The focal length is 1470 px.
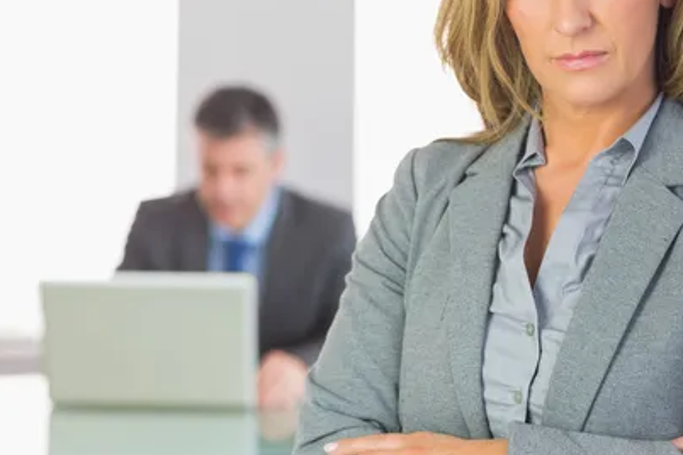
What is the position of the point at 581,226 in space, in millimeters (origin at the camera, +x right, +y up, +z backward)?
(270, 1, -1653)

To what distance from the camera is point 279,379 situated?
4.00m

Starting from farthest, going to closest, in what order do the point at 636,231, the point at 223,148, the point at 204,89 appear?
the point at 204,89 > the point at 223,148 > the point at 636,231

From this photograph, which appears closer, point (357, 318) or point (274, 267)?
point (357, 318)

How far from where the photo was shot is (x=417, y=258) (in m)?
1.75

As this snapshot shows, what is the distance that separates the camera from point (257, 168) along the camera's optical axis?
4.64 m

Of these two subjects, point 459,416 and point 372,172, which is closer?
point 459,416

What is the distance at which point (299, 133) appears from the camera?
19.5 ft

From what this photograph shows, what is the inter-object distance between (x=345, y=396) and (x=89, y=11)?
14.5 ft

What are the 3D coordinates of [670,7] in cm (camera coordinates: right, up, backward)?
(37, 25, -164)

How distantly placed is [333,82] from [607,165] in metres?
4.31

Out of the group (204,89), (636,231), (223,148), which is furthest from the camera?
(204,89)

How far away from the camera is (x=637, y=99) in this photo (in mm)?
1673

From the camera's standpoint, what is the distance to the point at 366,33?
239 inches

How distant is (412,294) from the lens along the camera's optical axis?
172 cm

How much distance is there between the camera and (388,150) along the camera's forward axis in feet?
20.1

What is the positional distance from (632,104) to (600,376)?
1.08 ft

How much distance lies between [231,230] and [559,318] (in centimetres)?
318

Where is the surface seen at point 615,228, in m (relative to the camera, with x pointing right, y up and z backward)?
(0.30, 0.00, -1.60)

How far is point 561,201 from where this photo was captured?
1.71m

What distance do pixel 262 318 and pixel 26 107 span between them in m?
1.84

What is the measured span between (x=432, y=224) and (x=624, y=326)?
0.30 meters

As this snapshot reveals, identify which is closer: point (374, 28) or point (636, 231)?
point (636, 231)
